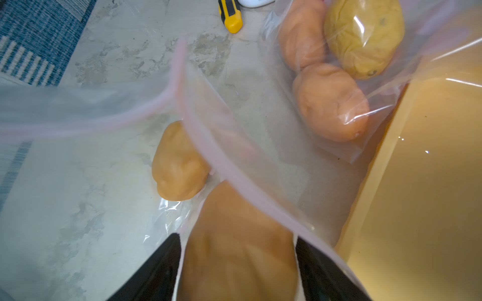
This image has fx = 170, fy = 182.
> Would a small leftward shift of the gripper, as seen by the wrist camera, take it toward or away from the tan potato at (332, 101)?
Away from.
> Should a planner that only sees the left half of the picture be able to grasp the tan potato?
No.
